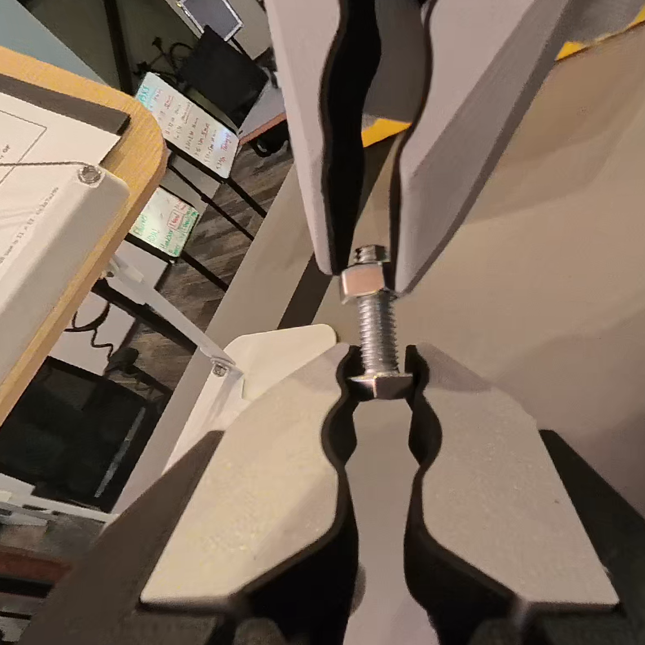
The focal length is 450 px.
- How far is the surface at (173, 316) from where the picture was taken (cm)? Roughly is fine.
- ~35 cm
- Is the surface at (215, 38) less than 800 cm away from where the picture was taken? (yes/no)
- yes
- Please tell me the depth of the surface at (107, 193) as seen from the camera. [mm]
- ~278 mm
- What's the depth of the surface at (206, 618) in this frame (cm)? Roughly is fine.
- ~6 cm
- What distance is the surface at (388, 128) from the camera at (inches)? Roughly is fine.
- ~18 in
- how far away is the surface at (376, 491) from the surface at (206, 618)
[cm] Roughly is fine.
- ~20 cm
